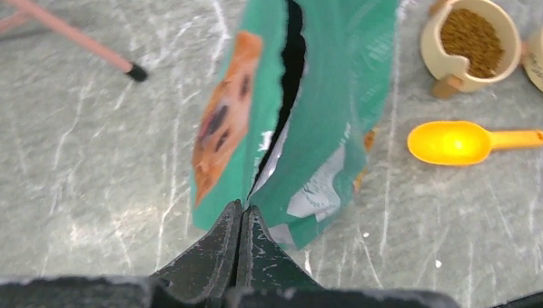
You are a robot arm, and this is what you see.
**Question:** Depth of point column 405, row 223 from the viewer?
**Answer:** 526 millimeters

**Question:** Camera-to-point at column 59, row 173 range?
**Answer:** 468 millimeters

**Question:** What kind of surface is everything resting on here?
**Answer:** A grey, marble-look surface

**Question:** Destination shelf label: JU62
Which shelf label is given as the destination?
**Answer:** The destination shelf label is JU62.

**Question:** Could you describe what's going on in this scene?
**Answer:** A dark gripper is at an open green bag with an orange-brown picture on it, above a grey marbled surface. To the right are a yellow scoop and a pale bowl holding brown granules. A pinkish rod with a black tip pokes in at the upper left.

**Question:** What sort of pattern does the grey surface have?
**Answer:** It has pale, marble-like veins and blotches running across it.

